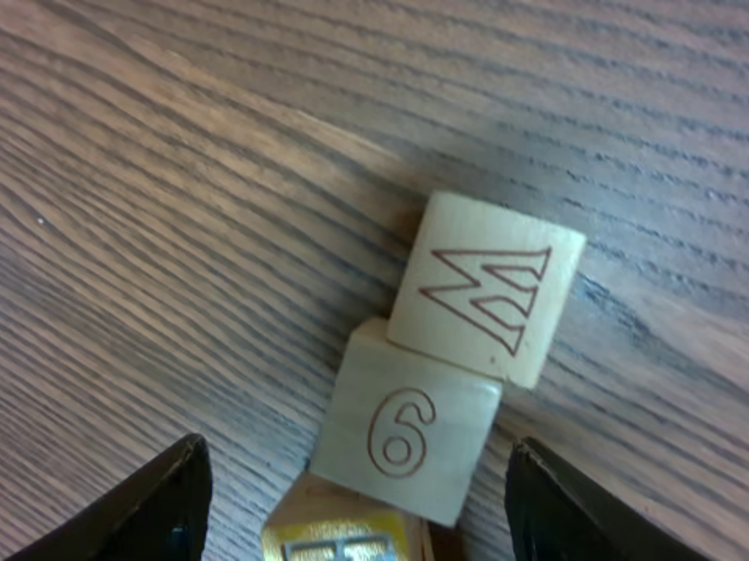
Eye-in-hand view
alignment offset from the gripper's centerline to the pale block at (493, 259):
right: 0.025m and up: 0.036m
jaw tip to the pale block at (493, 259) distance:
0.046m
